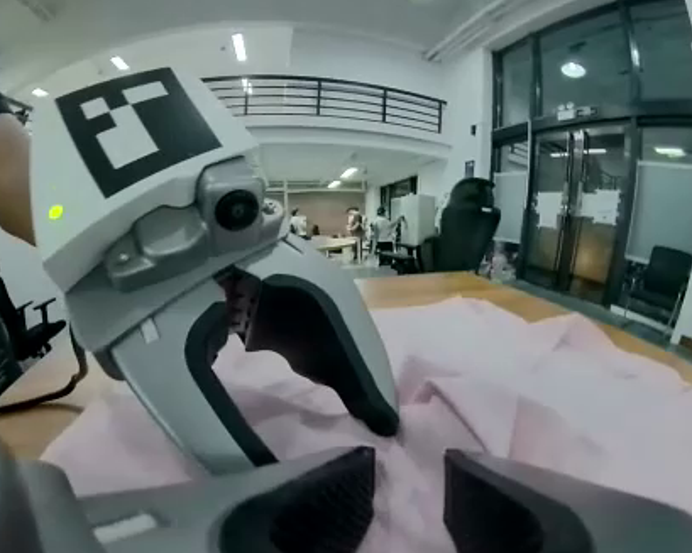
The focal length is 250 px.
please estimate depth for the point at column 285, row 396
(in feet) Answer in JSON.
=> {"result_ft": 0.6}
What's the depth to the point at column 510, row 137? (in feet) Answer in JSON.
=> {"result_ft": 12.3}
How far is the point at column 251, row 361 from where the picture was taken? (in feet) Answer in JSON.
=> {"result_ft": 0.8}
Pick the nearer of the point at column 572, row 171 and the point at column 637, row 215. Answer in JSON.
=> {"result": "point at column 637, row 215"}
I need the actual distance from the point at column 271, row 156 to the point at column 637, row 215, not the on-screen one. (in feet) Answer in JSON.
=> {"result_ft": 20.6}
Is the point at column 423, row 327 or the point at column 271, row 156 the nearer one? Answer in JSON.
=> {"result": "point at column 423, row 327"}
